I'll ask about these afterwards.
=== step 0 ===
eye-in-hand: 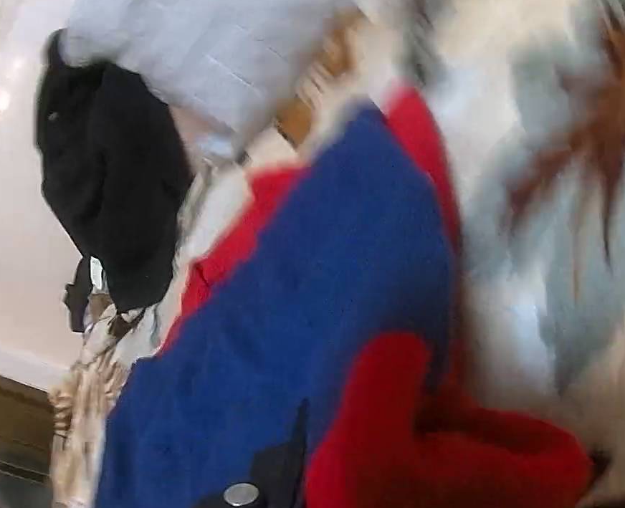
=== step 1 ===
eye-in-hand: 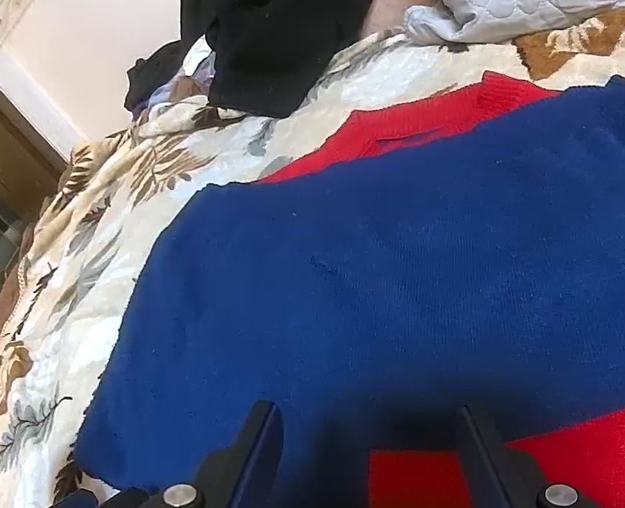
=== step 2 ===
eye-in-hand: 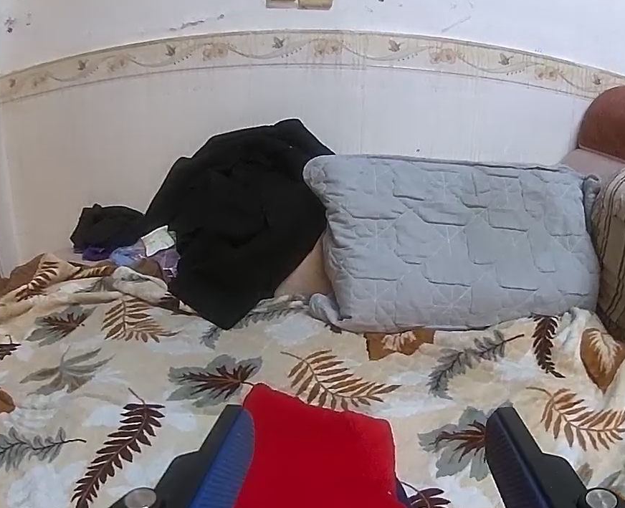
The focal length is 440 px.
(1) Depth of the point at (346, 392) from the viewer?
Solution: 62 cm
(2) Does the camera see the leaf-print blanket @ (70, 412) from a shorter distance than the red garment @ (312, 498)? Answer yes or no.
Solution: no
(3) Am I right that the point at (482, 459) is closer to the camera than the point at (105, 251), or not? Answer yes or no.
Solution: yes
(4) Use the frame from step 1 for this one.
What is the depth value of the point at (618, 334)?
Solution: 13 cm
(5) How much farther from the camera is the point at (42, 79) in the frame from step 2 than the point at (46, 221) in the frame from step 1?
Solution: 44 cm
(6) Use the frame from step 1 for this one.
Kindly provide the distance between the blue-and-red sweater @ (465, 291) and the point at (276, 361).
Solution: 9 cm
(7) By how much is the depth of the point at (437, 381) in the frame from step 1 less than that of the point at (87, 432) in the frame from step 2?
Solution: 33 cm
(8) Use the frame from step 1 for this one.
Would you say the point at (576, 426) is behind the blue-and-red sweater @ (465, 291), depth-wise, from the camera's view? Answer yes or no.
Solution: no
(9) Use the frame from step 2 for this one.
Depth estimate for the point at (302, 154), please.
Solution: 102 cm
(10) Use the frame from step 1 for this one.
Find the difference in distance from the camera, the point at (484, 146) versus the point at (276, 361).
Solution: 4 cm
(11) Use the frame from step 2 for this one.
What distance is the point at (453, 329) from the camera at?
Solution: 75 cm
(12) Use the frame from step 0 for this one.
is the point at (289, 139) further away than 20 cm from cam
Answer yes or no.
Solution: yes
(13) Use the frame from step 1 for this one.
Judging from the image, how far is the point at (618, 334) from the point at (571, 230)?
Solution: 6 cm
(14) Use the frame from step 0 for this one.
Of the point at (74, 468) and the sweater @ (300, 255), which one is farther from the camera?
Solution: the point at (74, 468)
